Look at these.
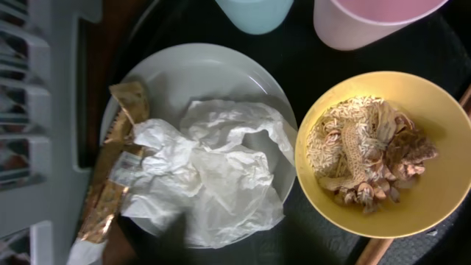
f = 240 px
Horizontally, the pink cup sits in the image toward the right.
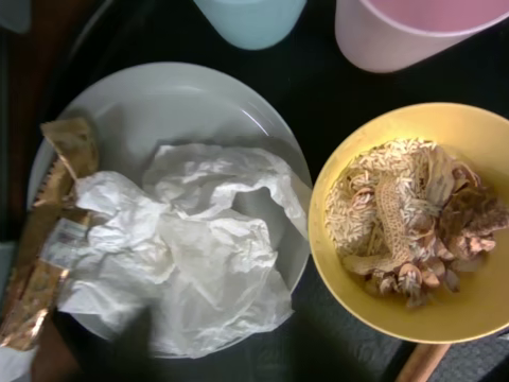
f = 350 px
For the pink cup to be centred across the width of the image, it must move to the left.
